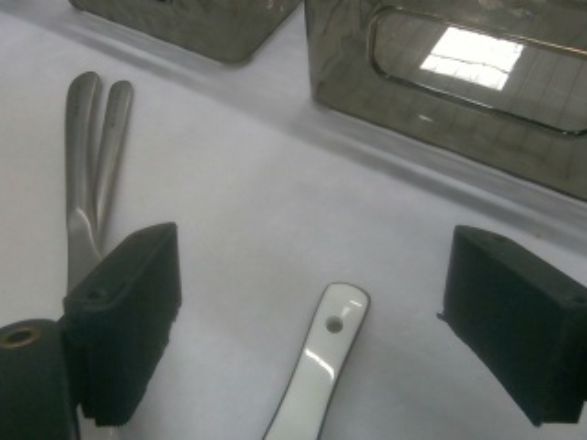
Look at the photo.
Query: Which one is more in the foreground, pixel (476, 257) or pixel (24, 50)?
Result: pixel (476, 257)
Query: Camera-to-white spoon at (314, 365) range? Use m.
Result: 0.141 m
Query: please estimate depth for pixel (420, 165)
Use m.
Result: 0.182 m
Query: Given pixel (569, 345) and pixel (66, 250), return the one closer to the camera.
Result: pixel (569, 345)
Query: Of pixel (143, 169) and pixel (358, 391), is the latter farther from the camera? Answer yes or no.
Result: no
